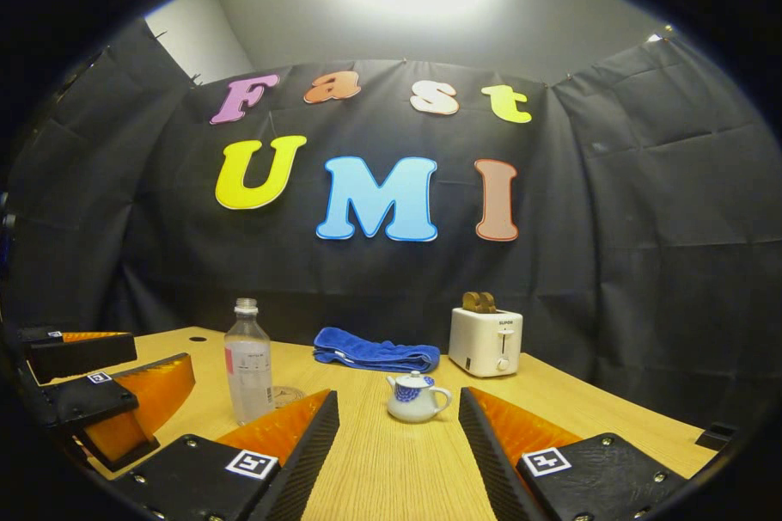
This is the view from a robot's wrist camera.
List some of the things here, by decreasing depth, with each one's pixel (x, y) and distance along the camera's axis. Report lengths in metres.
- colorful letter sign: [503, 97], 0.887 m
- colorful letter sign: [430, 96], 0.873 m
- colorful letter sign: [344, 84], 0.846 m
- colorful letter sign: [497, 223], 0.828 m
- colorful letter sign: [405, 190], 0.794 m
- colorful letter sign: [247, 91], 0.773 m
- colorful letter sign: [230, 191], 0.726 m
- blue towel: [331, 344], 0.698 m
- white toaster: [483, 345], 0.566 m
- white and blue teapot: [412, 400], 0.359 m
- clear plastic bottle: [247, 353], 0.275 m

